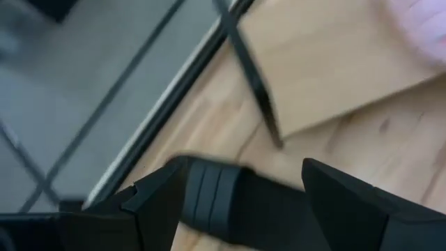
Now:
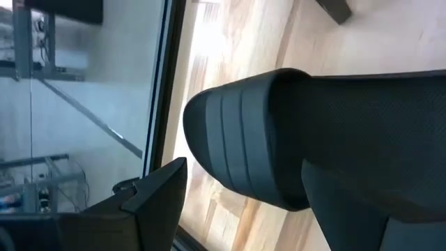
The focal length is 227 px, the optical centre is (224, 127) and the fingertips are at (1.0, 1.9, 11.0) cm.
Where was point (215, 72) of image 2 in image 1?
[197, 140]
